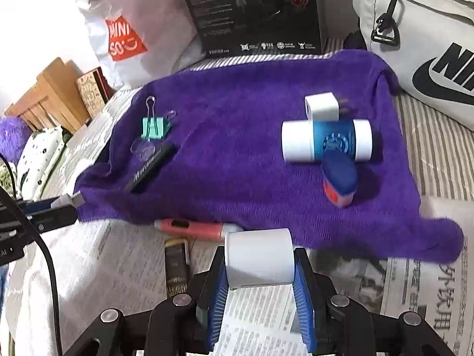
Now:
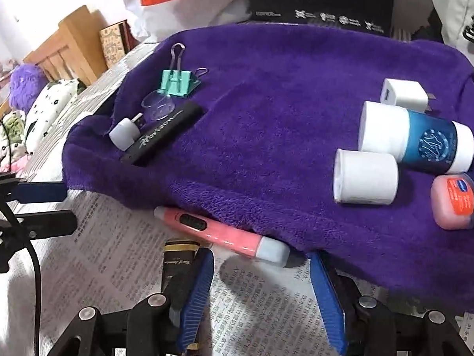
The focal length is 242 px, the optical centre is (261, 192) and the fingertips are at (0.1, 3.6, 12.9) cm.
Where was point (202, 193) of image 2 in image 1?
[185, 204]
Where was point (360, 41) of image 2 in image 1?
[289, 66]
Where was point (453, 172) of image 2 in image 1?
[360, 159]
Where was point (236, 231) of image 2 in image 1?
[208, 224]
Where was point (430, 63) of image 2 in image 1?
[350, 69]
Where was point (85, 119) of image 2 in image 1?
[89, 168]
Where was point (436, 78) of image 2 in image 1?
[356, 81]
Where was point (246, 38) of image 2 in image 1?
[201, 81]
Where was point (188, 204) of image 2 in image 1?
[175, 213]
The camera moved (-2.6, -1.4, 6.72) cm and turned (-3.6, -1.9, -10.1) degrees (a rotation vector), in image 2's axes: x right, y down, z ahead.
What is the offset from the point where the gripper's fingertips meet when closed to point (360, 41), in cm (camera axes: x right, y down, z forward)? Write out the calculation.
Match in image 1: (289, 66)
Lens distortion: too large to triangulate
Depth ≈ 18.8 cm
Right of the camera ≈ 9.6 cm
Down from the camera ≈ -14.8 cm
Offset = (right, down, depth) − fingertips = (9.6, -14.8, 18.8) − (0.1, 3.6, 12.9) = (9.5, -18.4, 5.9) cm
Between the fingers? no
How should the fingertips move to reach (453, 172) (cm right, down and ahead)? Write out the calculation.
Match in image 1: (360, 159)
Lens distortion: too large to triangulate
Depth ≈ 11.5 cm
Right of the camera ≈ 11.9 cm
Down from the camera ≈ -1.3 cm
Offset = (right, down, depth) − fingertips = (11.9, -1.3, 11.5) − (0.1, 3.6, 12.9) = (11.8, -4.9, -1.4) cm
Between the fingers? no
